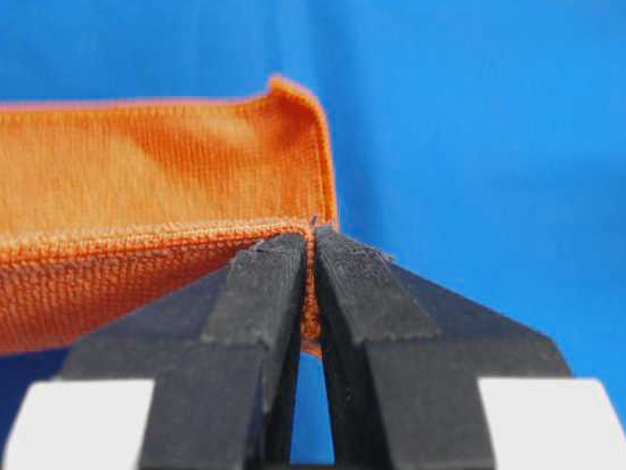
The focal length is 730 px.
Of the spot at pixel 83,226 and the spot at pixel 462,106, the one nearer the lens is the spot at pixel 83,226.
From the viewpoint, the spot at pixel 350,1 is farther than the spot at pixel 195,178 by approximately 4.9cm.
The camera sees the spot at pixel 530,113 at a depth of 26.6cm.
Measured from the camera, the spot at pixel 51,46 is 25.9cm away.
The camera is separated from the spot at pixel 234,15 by 27.0cm.
